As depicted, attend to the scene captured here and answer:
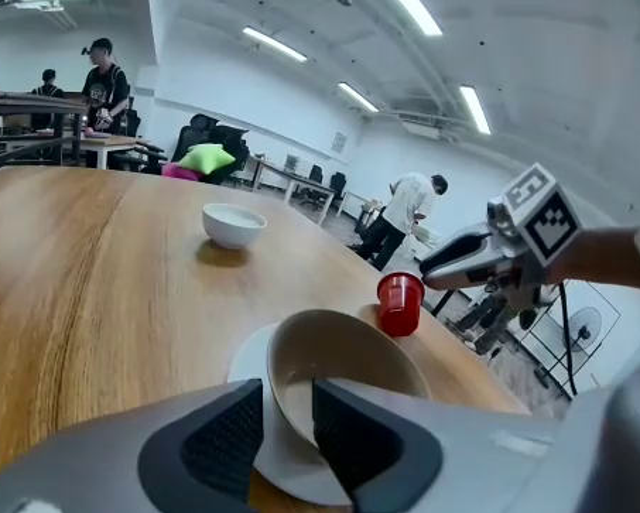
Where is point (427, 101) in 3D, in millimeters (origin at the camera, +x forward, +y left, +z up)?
(4193, -2519, 3547)

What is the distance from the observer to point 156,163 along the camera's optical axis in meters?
1.122

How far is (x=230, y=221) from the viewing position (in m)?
0.345

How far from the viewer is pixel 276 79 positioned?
167.57 inches

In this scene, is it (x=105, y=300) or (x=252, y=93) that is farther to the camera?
(x=252, y=93)

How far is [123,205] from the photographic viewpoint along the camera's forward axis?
283 millimetres

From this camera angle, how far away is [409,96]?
4.365 metres

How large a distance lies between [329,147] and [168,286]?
6.747 metres

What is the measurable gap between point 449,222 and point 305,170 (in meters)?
3.425

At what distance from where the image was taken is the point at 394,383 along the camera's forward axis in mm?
135

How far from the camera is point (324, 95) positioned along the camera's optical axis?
5.092 m

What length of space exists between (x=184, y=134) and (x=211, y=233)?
220.7 centimetres

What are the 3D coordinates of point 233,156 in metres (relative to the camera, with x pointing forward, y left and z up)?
(1.260, 0.540, 0.666)

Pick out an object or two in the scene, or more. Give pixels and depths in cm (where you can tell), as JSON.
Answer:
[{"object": "white plate", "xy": [291, 468]}, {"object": "beige bowl", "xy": [352, 358], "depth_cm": 14.3}, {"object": "small white bowl", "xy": [232, 223]}]

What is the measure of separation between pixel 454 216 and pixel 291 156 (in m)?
3.703

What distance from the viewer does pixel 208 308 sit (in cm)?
17.9

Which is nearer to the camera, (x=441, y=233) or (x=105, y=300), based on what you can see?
(x=105, y=300)

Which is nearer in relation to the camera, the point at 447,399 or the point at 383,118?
the point at 447,399
